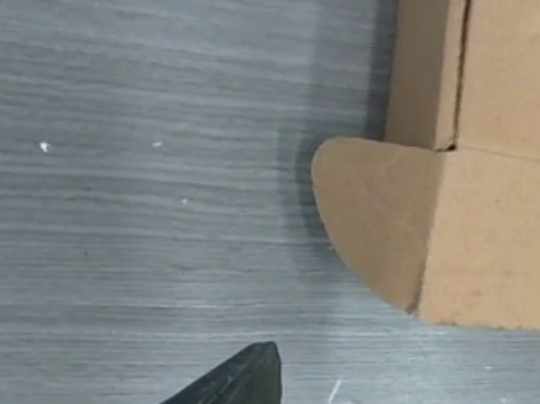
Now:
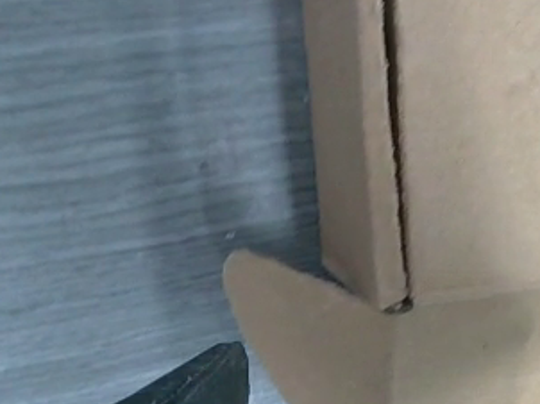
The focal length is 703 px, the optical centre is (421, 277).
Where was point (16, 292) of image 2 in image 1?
[187, 255]
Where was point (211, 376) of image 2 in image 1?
on the gripper
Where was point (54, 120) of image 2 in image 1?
[239, 149]
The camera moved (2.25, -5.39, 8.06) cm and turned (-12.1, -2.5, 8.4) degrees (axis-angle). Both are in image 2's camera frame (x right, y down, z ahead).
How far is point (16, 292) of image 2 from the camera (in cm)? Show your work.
In image 1: (187, 255)
Lens distortion: small
Without the rotation = (187, 255) rotated by (12.1, 2.5, -8.4) degrees = (204, 138)
Shift in x = 204 − 16 = 188 px
Pixels from centre = 204 − 421 = -217 px
Depth = (focal length × move right − pixels from centre × move ahead) / shift = (703 × 2.25 − (-217) × 8.06) / 188 = (1581.75 − (-1749.02)) / 188 = 3330.77 / 188 = 17.7 cm
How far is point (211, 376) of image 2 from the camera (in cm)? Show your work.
In image 1: it moves with the camera, so can't triangulate
Estimated depth ≈ 12.6 cm
